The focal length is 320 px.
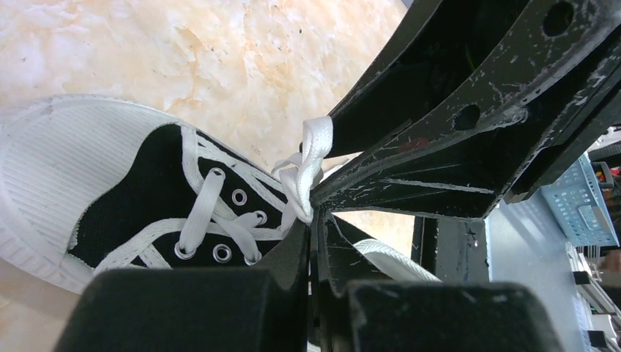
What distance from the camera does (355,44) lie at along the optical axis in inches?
15.60

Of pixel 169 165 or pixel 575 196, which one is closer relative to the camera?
pixel 169 165

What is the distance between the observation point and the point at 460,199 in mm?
146

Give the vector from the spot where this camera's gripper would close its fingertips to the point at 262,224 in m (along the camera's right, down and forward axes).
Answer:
(-0.028, 0.006, 0.016)

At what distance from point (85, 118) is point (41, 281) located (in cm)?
7.3

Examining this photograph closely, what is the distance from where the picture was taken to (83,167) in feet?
0.408

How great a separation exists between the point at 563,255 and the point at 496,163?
30.43 inches

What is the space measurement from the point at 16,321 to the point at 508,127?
0.205m

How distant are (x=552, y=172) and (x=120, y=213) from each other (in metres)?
0.174

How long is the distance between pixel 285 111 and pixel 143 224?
16.7 centimetres

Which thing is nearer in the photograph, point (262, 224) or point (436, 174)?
point (436, 174)

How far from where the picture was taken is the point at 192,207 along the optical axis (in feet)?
0.481

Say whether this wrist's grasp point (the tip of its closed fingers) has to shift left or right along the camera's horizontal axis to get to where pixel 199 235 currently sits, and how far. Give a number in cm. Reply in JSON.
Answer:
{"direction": "left", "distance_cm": 5.0}

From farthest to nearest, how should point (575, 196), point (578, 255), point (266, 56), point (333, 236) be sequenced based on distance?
point (578, 255) → point (575, 196) → point (266, 56) → point (333, 236)

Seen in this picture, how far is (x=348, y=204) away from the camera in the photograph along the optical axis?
14.9 centimetres

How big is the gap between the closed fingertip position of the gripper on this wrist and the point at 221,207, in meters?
0.046

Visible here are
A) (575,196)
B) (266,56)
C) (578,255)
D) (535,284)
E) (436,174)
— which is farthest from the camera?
(578,255)

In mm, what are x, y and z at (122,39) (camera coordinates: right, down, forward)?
(-120, -85, 196)

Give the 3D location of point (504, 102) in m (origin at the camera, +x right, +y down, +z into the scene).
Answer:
(0.054, -0.021, 0.090)

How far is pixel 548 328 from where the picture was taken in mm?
31

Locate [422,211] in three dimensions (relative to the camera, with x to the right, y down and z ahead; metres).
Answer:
(0.050, 0.017, 0.149)

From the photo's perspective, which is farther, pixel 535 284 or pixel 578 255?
pixel 578 255

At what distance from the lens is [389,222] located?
320 mm

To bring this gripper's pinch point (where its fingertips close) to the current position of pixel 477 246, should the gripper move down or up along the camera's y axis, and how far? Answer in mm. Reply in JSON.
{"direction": "down", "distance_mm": 74}

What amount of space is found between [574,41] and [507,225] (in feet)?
1.774

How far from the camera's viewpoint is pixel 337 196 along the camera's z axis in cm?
14.1

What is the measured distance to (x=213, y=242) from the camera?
139mm
